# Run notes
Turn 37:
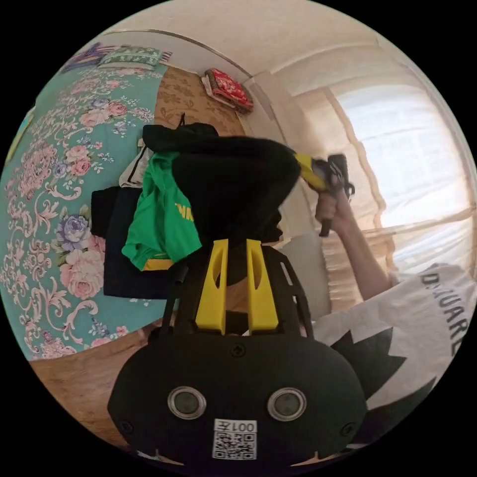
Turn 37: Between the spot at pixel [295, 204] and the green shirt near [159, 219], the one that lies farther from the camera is the spot at pixel [295, 204].
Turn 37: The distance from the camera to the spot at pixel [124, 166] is thirty-two centimetres.
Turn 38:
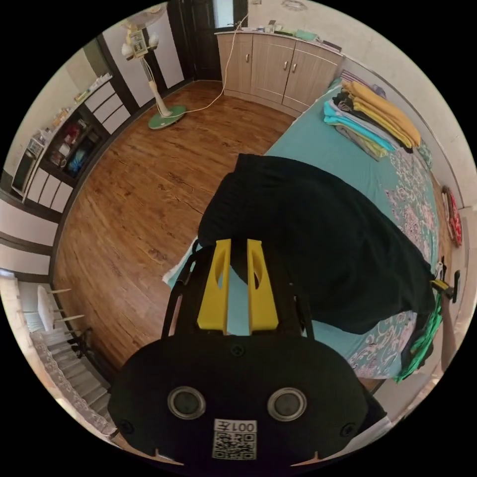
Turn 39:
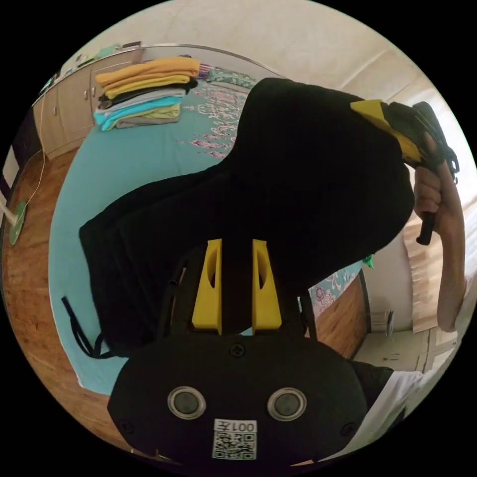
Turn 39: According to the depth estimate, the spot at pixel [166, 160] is twenty-eight centimetres from the camera.
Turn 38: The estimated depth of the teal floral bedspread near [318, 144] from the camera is thirty-one centimetres.
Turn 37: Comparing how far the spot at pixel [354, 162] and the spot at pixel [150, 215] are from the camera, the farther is the spot at pixel [354, 162].
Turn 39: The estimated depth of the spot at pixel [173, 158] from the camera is twenty-nine centimetres.
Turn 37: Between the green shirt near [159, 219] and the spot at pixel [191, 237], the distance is twelve centimetres.
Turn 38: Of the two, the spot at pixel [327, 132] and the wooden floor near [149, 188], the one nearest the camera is the spot at pixel [327, 132].
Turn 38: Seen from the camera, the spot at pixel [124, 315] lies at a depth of sixty-eight centimetres.
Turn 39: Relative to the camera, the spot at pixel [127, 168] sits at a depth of twenty-three centimetres.
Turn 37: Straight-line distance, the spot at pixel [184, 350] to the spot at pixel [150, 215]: thirty-seven centimetres.
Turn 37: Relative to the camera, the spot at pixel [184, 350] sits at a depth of five centimetres.
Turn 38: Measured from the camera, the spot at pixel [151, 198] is seventy-nine centimetres away.
